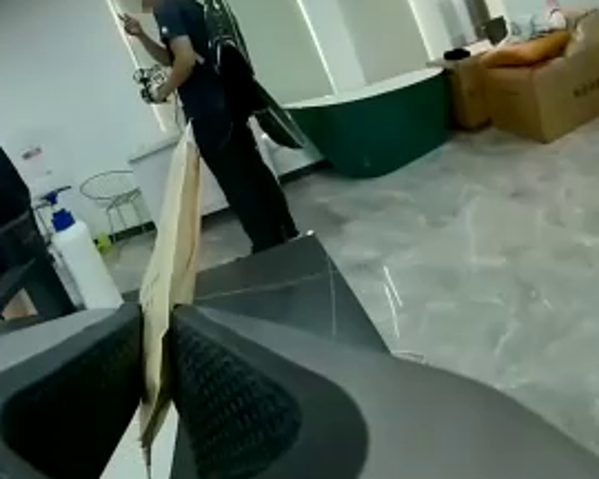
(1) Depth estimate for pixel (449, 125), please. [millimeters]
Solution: 2764 mm or so.
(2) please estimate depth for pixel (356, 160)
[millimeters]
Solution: The camera is 2614 mm from pixel (356, 160).
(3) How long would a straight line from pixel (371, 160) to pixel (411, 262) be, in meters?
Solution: Close to 1.12 m.
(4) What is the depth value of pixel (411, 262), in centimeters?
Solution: It's roughly 168 cm from the lens.
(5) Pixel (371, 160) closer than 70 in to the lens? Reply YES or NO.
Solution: NO
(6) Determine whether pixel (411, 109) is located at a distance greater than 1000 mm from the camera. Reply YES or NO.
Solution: YES
